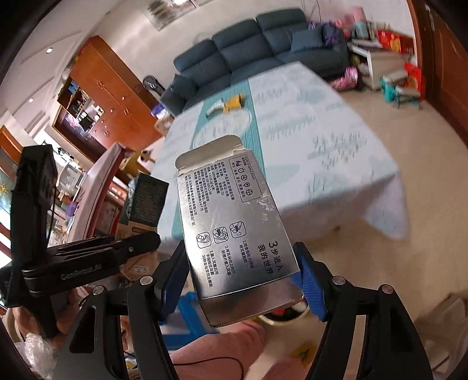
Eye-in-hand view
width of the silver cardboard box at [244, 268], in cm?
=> 6.2 centimetres
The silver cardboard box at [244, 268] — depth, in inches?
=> 3.8 inches
